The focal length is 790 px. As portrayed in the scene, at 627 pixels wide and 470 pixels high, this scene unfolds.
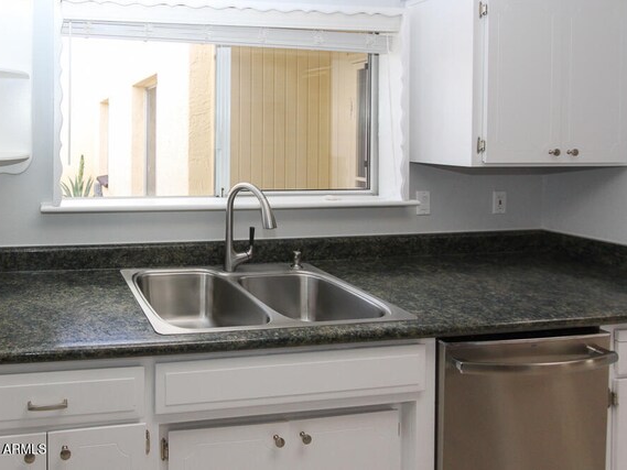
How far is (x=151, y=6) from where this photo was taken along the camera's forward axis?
259 cm

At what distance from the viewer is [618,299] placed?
2253 millimetres

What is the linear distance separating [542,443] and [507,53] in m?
1.19

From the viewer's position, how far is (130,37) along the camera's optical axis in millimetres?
2624

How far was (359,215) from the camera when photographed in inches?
115

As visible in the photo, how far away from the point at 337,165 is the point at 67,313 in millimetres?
1299

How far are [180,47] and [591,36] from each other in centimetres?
140

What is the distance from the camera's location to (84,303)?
2.17 m

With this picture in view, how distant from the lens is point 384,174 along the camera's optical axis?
2961 millimetres

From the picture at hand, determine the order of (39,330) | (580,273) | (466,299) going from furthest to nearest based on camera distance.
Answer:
(580,273) → (466,299) → (39,330)

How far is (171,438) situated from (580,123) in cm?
164

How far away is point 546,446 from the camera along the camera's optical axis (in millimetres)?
2046

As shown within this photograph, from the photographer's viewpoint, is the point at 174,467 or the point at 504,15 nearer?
the point at 174,467

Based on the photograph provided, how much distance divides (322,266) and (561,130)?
918 millimetres

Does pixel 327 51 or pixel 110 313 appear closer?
pixel 110 313

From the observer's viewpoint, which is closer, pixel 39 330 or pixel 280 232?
pixel 39 330

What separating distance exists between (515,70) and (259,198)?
899mm

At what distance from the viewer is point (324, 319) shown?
252cm

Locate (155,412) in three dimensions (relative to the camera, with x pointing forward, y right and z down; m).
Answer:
(1.82, -0.36, 0.41)

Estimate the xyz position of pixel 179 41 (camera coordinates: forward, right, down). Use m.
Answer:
(2.67, -0.45, -0.65)

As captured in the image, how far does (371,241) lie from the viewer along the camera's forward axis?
2907 millimetres

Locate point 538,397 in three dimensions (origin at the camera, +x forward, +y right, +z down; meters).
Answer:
(2.03, 0.58, 0.42)

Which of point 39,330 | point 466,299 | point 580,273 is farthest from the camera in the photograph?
point 580,273
